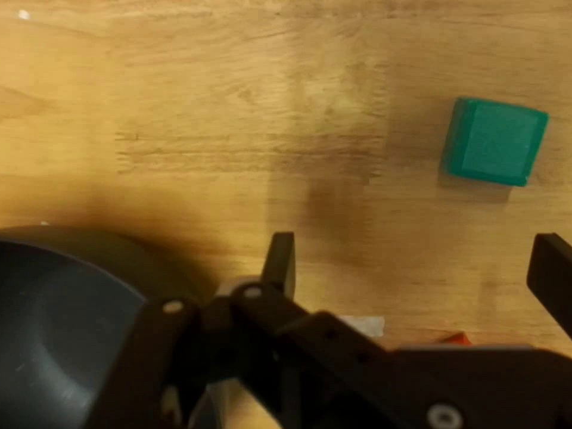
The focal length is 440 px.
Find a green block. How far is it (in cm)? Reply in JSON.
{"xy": [498, 142], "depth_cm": 19.1}
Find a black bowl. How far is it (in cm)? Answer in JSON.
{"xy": [42, 322], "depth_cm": 26.2}
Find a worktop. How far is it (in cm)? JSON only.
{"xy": [209, 137], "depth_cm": 22.7}
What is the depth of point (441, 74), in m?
0.210
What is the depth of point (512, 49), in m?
0.205
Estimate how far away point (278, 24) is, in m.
0.210
